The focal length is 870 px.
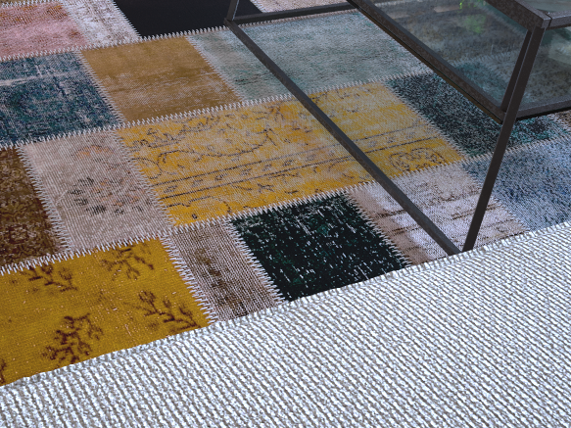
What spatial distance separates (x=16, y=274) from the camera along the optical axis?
1.22 metres

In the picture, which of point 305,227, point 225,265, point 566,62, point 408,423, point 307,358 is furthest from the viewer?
point 566,62

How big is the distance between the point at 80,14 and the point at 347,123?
66 centimetres

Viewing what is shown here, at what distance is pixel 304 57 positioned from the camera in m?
1.84

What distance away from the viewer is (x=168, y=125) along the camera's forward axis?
1.57 m

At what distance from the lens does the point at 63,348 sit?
1124 millimetres

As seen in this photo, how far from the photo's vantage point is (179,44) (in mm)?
1811

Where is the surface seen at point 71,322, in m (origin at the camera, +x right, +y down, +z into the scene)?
(-0.29, 0.15, 1.16)

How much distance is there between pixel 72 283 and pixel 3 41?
73 centimetres

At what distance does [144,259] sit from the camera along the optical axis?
1279 mm

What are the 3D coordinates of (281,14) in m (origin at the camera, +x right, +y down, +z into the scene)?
(-0.01, -0.44, 1.93)

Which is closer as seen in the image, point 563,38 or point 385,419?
point 385,419

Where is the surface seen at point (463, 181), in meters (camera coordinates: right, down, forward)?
(0.31, -0.06, 1.55)

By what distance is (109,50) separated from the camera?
176 cm

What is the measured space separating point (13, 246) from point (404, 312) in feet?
2.36

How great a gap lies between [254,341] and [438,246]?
2.41ft

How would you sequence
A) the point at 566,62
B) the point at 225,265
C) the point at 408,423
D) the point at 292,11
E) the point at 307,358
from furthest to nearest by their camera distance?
the point at 292,11
the point at 566,62
the point at 225,265
the point at 307,358
the point at 408,423

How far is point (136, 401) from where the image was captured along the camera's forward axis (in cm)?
64

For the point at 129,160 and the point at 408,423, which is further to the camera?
the point at 129,160

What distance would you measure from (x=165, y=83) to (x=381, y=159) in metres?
0.45

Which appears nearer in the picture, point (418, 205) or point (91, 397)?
point (91, 397)

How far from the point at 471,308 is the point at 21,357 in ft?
2.02

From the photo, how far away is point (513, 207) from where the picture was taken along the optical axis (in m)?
1.50
